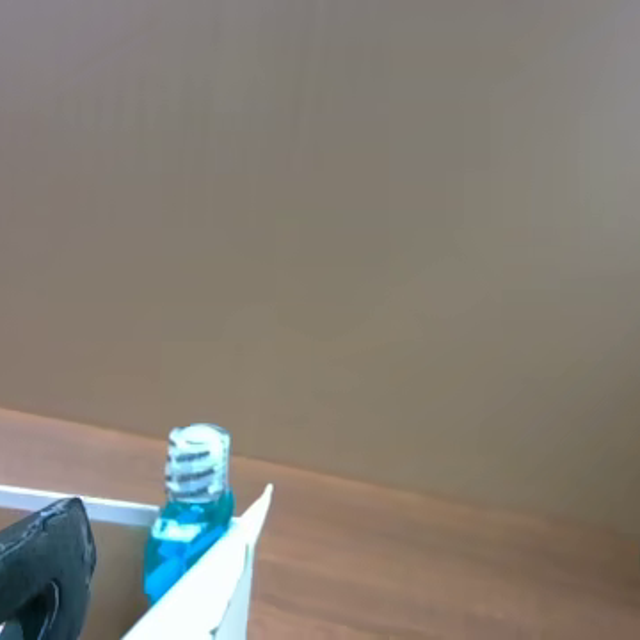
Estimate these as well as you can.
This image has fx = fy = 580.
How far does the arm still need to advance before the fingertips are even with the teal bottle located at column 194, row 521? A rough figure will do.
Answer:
15 cm forward.
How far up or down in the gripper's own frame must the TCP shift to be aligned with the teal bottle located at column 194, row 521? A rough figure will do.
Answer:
Move 15 cm down.
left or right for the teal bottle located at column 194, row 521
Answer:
Should be left.
